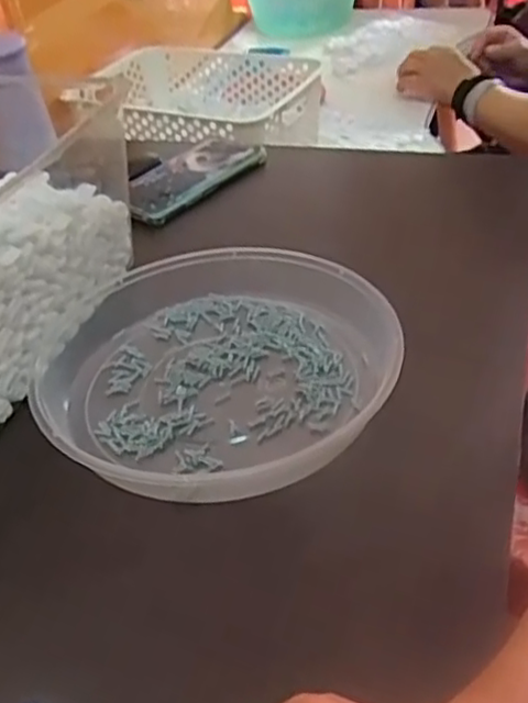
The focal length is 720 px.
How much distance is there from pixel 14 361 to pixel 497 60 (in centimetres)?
99.3

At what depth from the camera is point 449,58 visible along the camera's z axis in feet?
3.671

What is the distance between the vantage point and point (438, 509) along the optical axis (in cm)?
40.0

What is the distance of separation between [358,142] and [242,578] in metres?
0.843

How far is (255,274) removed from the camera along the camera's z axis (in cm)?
56.7

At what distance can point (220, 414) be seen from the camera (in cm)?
47.0

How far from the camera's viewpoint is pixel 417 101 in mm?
1115

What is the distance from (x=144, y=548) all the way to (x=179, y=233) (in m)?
0.379

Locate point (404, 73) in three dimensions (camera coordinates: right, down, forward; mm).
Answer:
(215, -425, 1136)

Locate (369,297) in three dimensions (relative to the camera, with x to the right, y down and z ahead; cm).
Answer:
(7.4, -3.8, 51.0)

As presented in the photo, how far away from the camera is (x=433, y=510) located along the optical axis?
0.401 meters

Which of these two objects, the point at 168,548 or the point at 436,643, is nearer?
the point at 436,643

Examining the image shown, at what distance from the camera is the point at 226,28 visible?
65.33 inches

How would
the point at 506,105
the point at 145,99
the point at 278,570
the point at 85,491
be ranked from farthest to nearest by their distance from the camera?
the point at 145,99 > the point at 506,105 > the point at 85,491 > the point at 278,570

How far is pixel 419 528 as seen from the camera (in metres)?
0.392

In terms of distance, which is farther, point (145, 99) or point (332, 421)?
point (145, 99)

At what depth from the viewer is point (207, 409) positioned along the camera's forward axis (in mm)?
474

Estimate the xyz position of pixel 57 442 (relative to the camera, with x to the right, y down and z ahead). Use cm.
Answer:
(-11.8, 5.2, 41.3)

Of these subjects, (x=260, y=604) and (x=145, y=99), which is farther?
(x=145, y=99)

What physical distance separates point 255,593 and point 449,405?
0.181m

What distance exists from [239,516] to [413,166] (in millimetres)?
484

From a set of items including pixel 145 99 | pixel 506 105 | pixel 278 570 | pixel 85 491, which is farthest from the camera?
pixel 145 99

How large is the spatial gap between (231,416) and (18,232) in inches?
7.20
